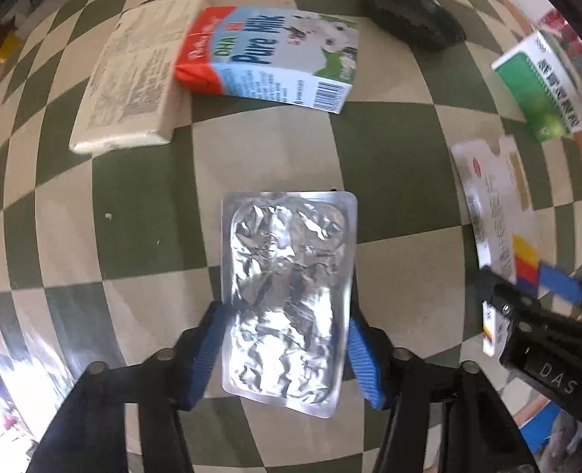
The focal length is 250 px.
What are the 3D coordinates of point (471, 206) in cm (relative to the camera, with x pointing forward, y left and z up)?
(14.1, -12.9, 2.2)

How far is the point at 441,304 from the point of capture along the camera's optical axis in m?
0.140

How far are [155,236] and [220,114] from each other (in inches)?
3.25

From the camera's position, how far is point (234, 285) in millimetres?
116

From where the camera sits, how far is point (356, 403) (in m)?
0.137

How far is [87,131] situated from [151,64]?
0.059 meters

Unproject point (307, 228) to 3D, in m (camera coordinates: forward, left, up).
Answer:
(0.117, -0.008, 0.004)

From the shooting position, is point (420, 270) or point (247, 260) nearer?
point (247, 260)

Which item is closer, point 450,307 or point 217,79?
point 217,79

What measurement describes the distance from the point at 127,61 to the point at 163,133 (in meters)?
0.072

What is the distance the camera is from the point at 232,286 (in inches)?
4.58

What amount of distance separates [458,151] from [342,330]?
144 mm

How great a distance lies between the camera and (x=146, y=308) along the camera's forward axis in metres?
0.129

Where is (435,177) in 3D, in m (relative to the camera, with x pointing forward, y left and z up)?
(0.140, -0.095, 0.039)

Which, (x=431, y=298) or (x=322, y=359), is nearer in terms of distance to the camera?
(x=322, y=359)

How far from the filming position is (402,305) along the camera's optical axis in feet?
0.453

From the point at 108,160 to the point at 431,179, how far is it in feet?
0.700

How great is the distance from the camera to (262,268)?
0.116 meters

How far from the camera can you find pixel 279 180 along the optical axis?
13.3 centimetres

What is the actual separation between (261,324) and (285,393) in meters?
0.045

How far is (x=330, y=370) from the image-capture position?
114mm
